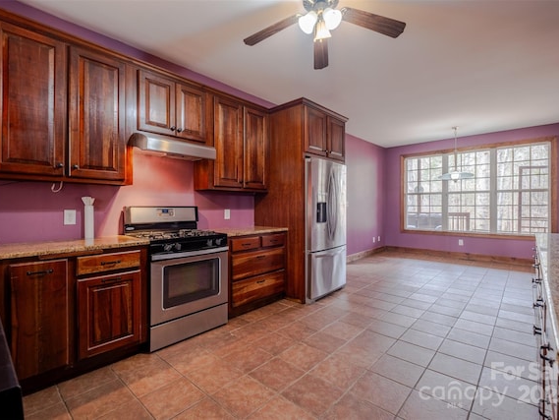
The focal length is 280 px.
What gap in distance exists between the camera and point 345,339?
245cm

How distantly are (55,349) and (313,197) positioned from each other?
2636mm

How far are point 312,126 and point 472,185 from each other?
4436 millimetres

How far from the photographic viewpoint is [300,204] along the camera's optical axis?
11.0 ft

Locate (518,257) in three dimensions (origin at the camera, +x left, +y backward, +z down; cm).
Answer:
(-450, -532, 89)

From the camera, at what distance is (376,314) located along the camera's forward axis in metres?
3.01

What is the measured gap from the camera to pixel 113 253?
2.04 metres

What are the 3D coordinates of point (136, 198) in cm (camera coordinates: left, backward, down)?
(139, -271, -12)

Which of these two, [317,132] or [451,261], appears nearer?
[317,132]

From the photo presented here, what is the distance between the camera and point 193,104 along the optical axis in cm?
281

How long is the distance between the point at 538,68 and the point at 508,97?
2.80ft

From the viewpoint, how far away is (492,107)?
13.8ft

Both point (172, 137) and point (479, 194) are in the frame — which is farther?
point (479, 194)

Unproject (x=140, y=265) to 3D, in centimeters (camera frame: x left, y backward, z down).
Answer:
(107, -218, 43)

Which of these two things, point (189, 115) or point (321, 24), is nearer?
point (321, 24)

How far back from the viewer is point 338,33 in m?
2.42

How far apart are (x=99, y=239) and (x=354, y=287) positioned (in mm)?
3159

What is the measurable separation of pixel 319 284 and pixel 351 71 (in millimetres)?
2477

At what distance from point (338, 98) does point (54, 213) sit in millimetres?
3475

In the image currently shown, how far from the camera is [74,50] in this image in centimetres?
208

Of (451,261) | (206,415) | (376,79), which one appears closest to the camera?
(206,415)

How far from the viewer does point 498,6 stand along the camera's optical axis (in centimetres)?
211

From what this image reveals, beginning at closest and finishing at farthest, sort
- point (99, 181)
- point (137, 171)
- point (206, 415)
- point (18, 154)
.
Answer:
point (206, 415), point (18, 154), point (99, 181), point (137, 171)
